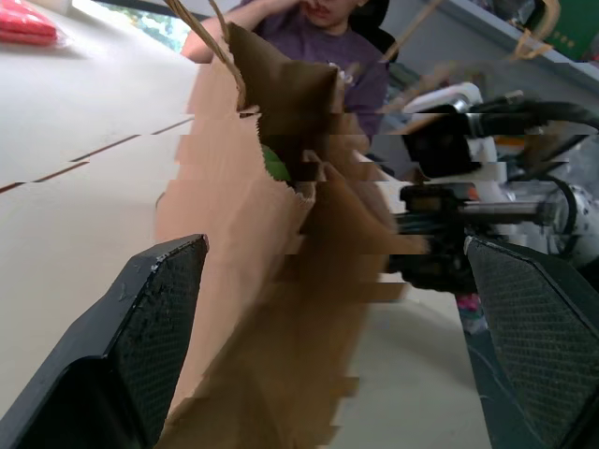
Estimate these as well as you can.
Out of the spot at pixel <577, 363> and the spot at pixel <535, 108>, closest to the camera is the spot at pixel <577, 363>.
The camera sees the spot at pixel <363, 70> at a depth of 39.6 inches.
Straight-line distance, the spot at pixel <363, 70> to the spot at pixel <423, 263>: 36.0 inches.
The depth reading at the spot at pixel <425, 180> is 9.5 inches.
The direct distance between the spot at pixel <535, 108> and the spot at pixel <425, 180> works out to 2.9 inches.
